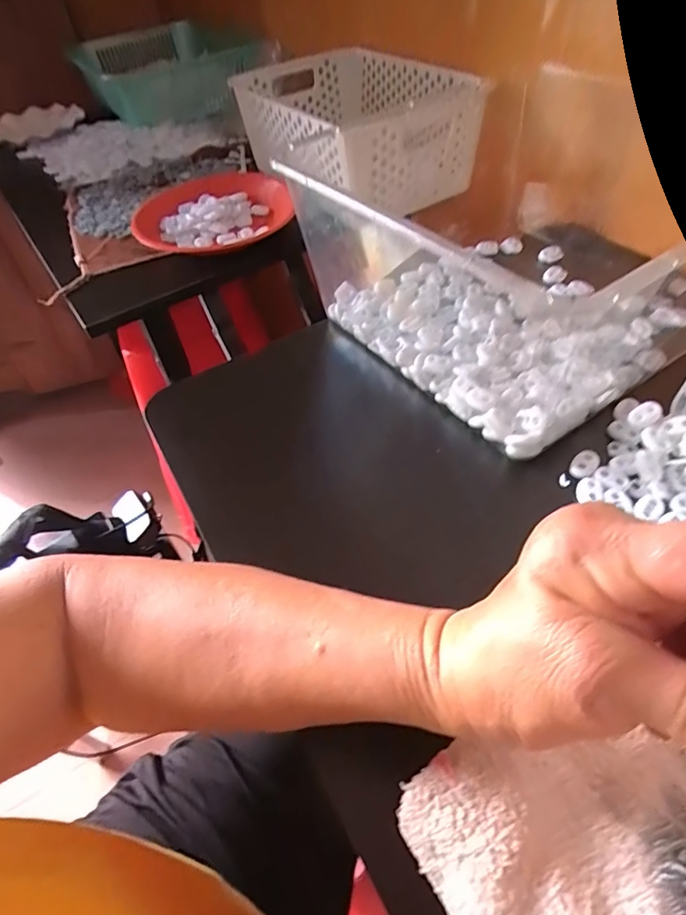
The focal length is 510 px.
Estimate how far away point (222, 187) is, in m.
0.624
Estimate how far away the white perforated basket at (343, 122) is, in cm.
68.1
